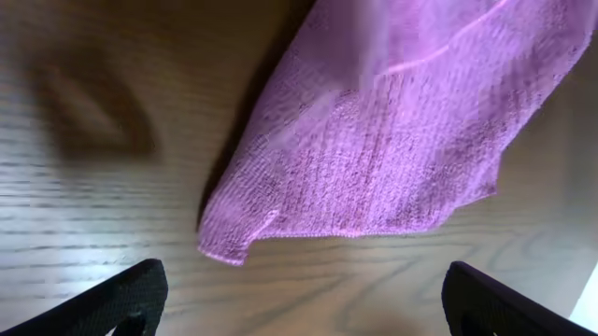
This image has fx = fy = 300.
Along the gripper's pointing direction, the cloth seen at (412, 82) lies ahead of the fingertips by 11cm.
The in-plane displacement between the gripper axis and the cloth seen at (412, 82) amounts to 7cm to the right and 4cm up.
